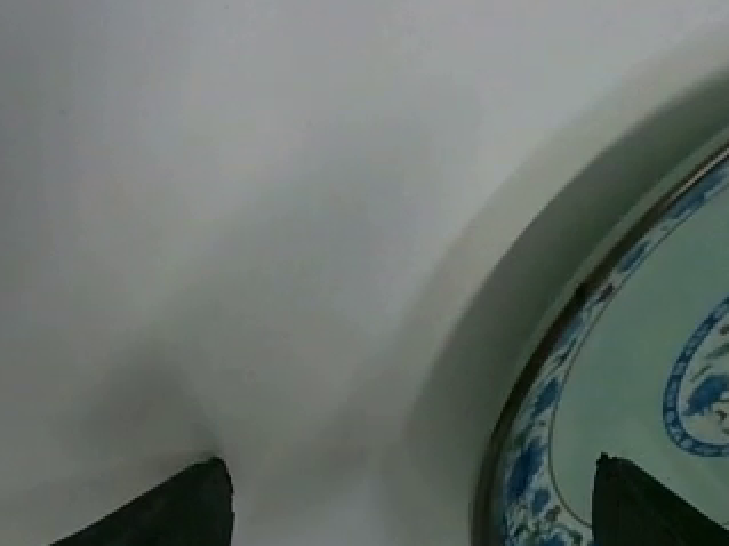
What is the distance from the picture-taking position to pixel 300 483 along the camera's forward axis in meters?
0.16

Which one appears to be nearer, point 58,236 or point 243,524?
point 58,236

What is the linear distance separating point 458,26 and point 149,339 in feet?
0.20

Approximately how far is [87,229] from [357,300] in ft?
0.13

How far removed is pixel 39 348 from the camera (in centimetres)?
12.7

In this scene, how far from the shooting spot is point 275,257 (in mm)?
130

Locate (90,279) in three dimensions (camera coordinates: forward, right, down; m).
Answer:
(0.123, -0.036, 0.001)

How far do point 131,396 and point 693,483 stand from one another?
126 mm

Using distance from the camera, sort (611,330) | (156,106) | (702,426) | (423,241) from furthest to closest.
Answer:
(702,426)
(611,330)
(423,241)
(156,106)

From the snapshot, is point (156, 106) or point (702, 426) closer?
point (156, 106)

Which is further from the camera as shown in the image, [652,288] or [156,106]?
[652,288]

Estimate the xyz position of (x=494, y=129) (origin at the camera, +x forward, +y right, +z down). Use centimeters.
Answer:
(12.9, 1.9, -2.0)

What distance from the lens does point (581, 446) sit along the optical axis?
0.567 ft

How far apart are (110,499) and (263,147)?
0.07m

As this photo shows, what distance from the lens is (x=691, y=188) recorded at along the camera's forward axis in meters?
0.13

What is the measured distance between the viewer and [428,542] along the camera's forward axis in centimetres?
17.7

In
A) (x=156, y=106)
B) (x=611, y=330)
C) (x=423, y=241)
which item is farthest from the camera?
(x=611, y=330)

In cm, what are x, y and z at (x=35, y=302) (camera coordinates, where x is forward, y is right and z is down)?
(12.3, -4.3, 0.4)

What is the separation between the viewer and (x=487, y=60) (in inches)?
4.83

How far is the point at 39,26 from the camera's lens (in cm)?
10.5

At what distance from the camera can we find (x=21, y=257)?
0.390 ft

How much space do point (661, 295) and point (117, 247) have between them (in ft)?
0.30
